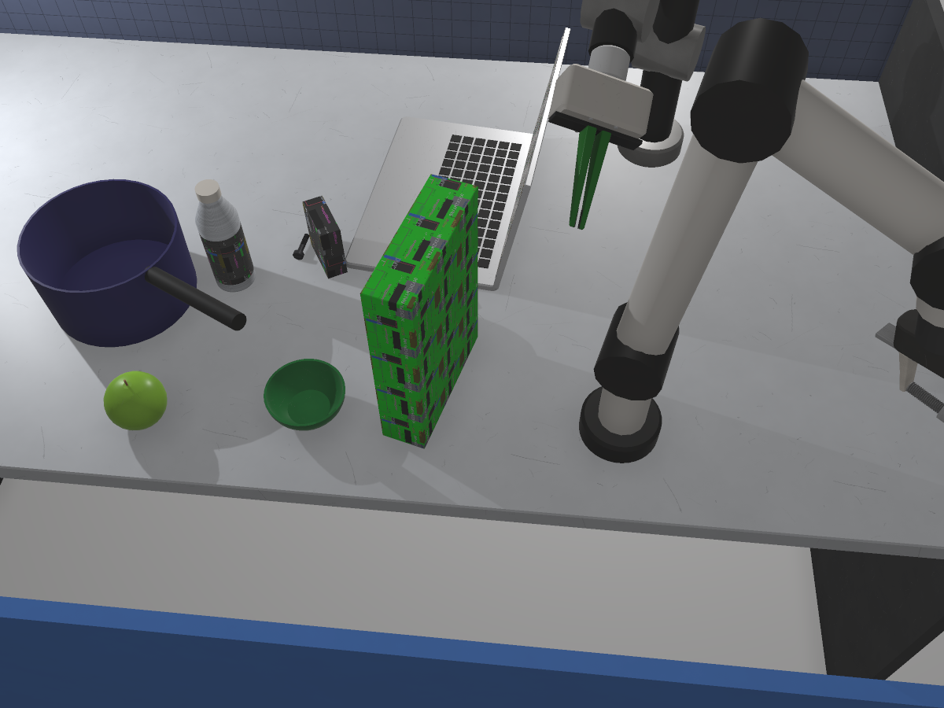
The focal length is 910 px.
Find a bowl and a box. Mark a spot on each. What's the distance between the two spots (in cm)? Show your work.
Bowl: pixel (304, 394), depth ≈ 114.8 cm
Box: pixel (325, 237), depth ≈ 120.4 cm
Gap in the image plane ≈ 20.7 cm
Depth gap = 120.4 − 114.8 = 5.6 cm
Straight-line distance = √(gap in the image plane² + depth gap²) = √(20.7² + 5.6²) = 21.4 cm
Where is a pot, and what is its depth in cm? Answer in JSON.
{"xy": [111, 252], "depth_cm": 129.3}
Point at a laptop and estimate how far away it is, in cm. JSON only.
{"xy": [460, 161], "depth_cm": 139.0}
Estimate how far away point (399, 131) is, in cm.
143.3
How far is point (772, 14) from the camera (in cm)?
144.1
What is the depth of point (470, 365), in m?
1.179
